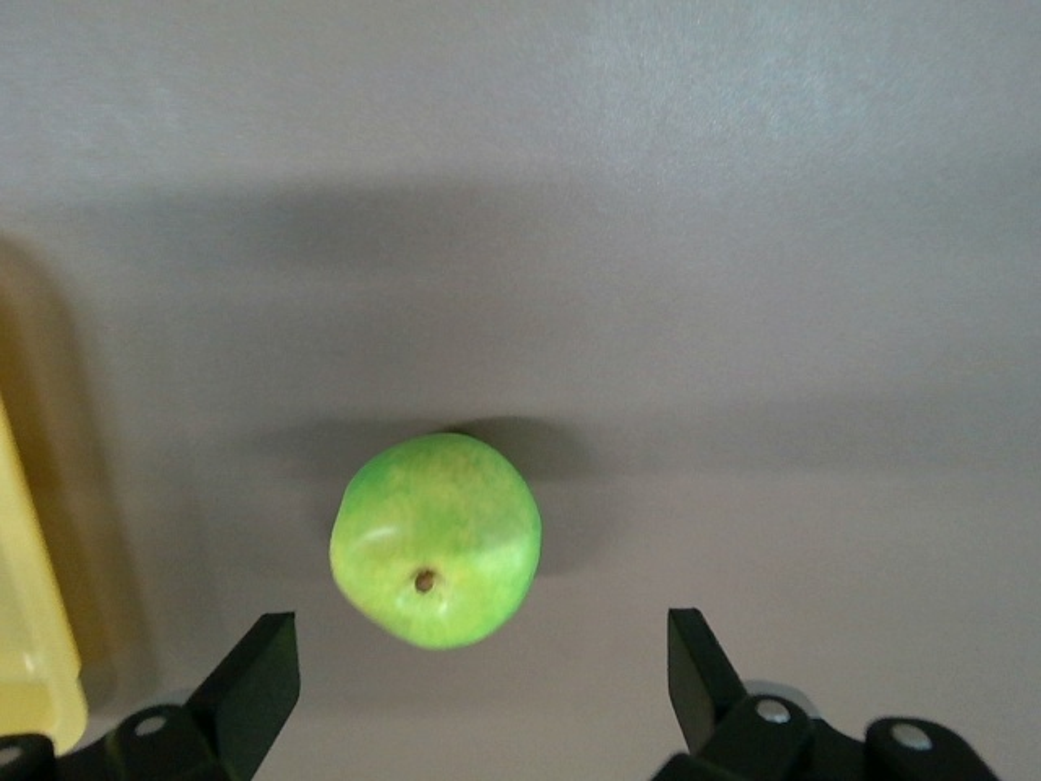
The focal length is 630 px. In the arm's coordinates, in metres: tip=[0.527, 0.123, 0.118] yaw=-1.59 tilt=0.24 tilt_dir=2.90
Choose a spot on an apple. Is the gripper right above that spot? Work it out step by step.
Apple: pixel (435, 544)
Going straight down, the gripper lands at: (503, 489)
Gap right in the image ≈ -0.022 m
Gap up in the image ≈ -0.011 m
Image right, in the arm's axes = (cos(yaw), sin(yaw)) = (cos(-1.59), sin(-1.59)) = (-0.019, -1.000)
Image up, in the arm's axes = (-sin(yaw), cos(yaw)) = (1.000, -0.019)
Move = gap right × image right + gap up × image up = -0.022 × (-0.019, -1.000) + (-0.011) × (1.000, -0.019) = (-0.011, 0.022) m
New position = tip + move = (0.527, 0.123) + (-0.011, 0.022) = (0.516, 0.145) m
Length of the move = √((-0.011)² + 0.022²) = 0.025 m
Lined up (within 0.02 m)? 0.025 ≥ 0.02, so no
